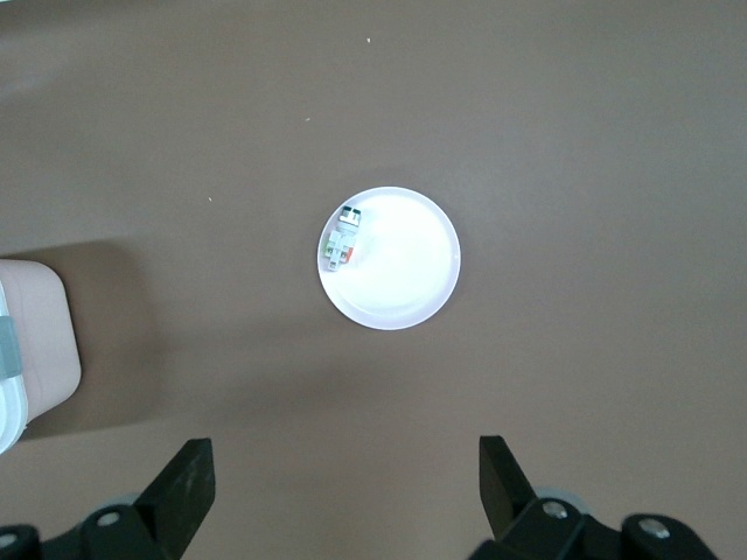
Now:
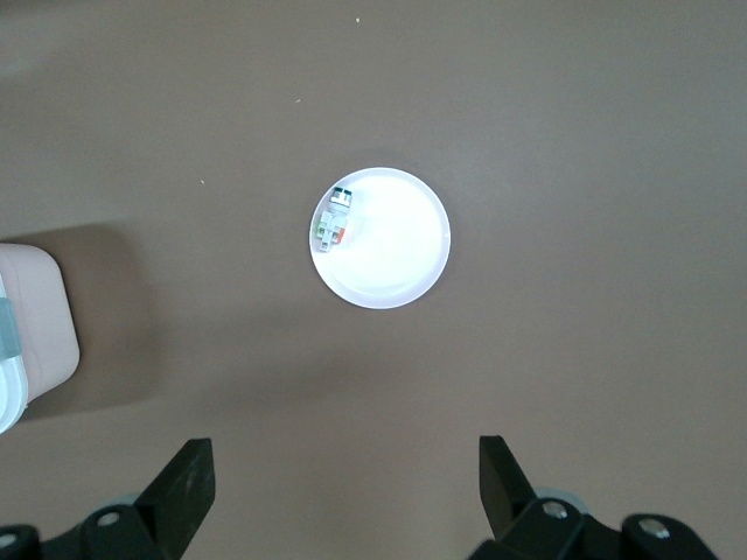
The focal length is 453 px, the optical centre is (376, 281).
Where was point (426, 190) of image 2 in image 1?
[436, 210]
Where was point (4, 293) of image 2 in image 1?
[6, 311]
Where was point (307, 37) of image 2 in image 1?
[318, 57]
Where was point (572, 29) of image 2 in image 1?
[583, 51]
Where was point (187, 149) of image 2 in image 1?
[195, 167]
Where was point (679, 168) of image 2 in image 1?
[692, 190]
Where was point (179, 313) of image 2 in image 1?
[183, 331]
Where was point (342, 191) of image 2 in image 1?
[351, 211]
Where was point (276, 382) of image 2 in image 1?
[280, 403]
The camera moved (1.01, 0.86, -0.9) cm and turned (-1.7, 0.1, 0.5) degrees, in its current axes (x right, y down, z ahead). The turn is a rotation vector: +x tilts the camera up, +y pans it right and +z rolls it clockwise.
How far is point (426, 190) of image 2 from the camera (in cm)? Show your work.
In image 1: (436, 210)
Lens distortion: small
Corrected for the turn = (436, 210) rotated by (1.7, -0.1, -0.5) degrees = (435, 196)
Parallax in x = 435 - 426 = 9 px, too small to triangulate
Estimated depth ≈ 59.2 cm
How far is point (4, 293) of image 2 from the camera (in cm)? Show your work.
In image 1: (6, 311)
Lens distortion: small
Corrected for the turn = (6, 311) rotated by (1.7, -0.1, -0.5) degrees = (6, 301)
Parallax in y = 301 - 293 = 8 px, too small to triangulate
Estimated depth ≈ 48.8 cm
